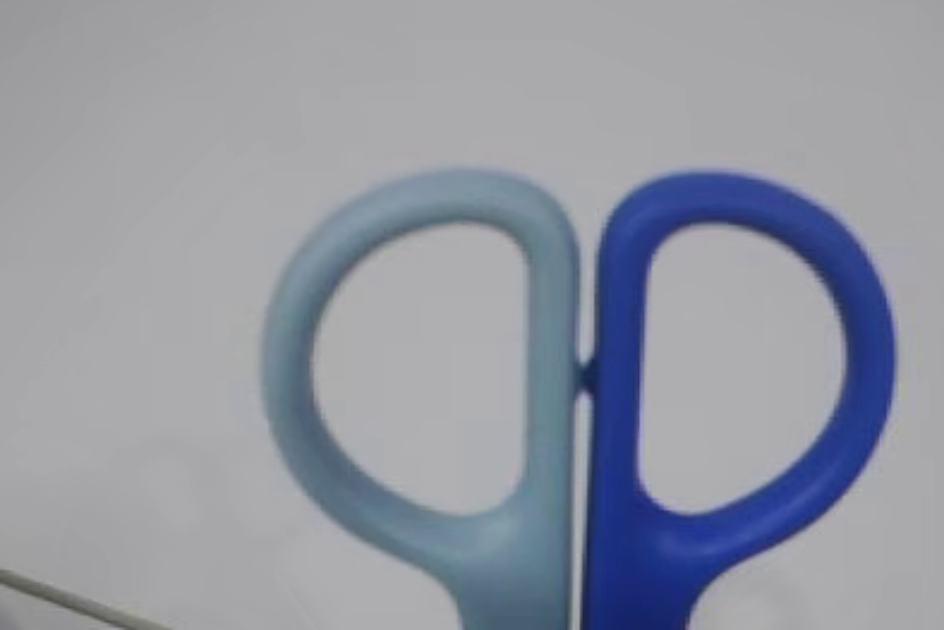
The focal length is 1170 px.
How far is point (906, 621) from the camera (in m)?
0.32
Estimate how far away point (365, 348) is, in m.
0.42
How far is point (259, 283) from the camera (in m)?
0.46
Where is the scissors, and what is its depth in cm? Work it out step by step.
Location: (504, 559)
Edges: (319, 228), (760, 550)
Span in pixels = sqrt((760 - 319)^2 + (550 - 228)^2) = 546 px
Physical span ≈ 4.8 cm
Depth = focal length * physical span / span in pixels = 1170 * 4.8 / 546 = 10.3 cm
